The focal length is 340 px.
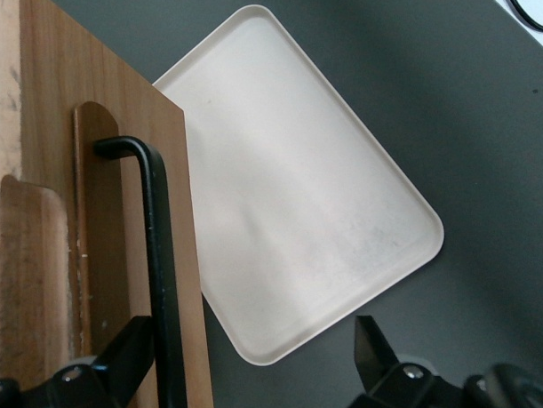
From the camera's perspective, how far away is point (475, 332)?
34.3 centimetres

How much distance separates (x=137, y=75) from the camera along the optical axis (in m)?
0.215

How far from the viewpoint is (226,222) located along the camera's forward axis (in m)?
0.423

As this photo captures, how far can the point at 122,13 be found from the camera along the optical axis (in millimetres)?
496

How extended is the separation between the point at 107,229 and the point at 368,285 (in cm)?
29.0

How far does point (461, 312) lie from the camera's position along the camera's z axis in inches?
13.67

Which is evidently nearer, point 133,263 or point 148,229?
point 148,229

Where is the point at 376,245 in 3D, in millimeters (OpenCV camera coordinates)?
(115, 46, 374)

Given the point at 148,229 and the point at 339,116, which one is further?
the point at 339,116

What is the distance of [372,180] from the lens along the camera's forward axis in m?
0.382

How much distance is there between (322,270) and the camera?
38.7cm

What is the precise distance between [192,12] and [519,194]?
0.455 metres

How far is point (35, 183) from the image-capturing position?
5.12 inches

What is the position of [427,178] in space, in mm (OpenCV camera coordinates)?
(168, -28, 368)

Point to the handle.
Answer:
(162, 285)

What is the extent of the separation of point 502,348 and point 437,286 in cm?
8.1

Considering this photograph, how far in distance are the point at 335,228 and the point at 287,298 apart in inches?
3.81

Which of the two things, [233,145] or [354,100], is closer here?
[354,100]
